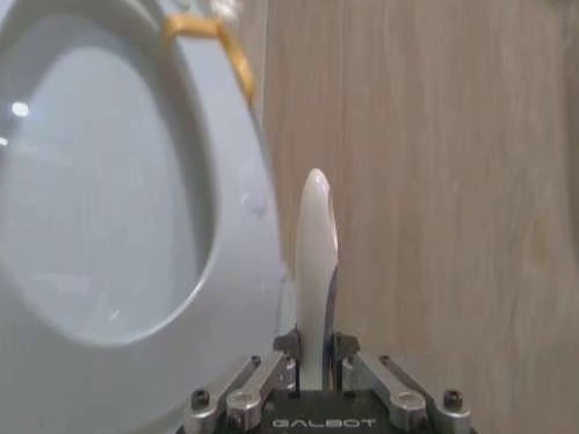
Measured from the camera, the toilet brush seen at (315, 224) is 211 millimeters away.
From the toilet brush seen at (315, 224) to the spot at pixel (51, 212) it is 259 millimeters.
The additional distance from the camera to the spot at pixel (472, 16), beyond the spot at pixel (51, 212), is 282 millimeters.
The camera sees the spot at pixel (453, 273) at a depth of 580 millimeters.
